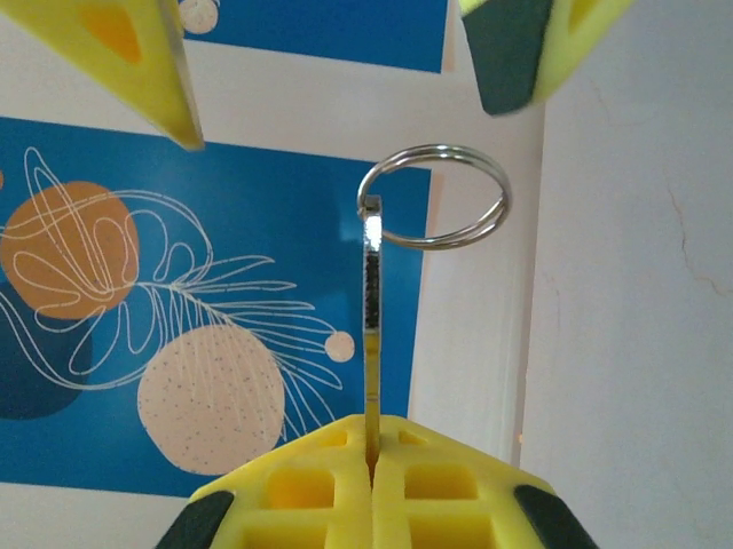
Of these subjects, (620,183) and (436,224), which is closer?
(620,183)

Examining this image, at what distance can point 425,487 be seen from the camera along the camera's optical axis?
2.83 inches

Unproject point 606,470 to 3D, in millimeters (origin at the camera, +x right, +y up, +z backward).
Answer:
(187, -154, -349)

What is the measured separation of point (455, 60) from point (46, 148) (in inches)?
20.15

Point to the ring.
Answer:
(433, 197)

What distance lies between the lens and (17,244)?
524mm

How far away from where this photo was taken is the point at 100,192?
0.53 meters

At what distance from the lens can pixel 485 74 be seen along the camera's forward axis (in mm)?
78

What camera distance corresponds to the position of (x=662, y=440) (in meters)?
0.29

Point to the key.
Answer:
(370, 332)

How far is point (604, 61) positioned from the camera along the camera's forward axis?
1.376 feet

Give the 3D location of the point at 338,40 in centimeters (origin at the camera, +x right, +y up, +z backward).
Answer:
(-3.6, 29.4, -56.4)

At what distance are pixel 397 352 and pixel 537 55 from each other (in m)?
0.49

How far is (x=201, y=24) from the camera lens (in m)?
0.55

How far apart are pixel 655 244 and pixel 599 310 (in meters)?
0.08

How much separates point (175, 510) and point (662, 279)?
0.54m

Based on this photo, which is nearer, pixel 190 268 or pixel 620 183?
pixel 620 183

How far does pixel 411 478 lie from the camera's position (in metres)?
0.07

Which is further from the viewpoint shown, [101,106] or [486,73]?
[101,106]
